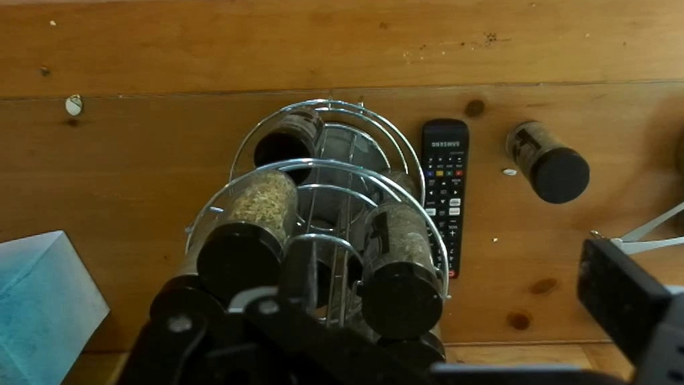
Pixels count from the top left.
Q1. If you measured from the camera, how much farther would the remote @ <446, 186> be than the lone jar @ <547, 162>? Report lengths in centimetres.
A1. About 8.3 cm further away.

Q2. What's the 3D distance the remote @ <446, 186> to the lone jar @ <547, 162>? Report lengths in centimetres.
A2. Looks like 10.5 cm.

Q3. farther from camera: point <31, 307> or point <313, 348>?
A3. I think point <31, 307>.

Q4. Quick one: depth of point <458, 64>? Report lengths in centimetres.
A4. It's 43.3 cm away.

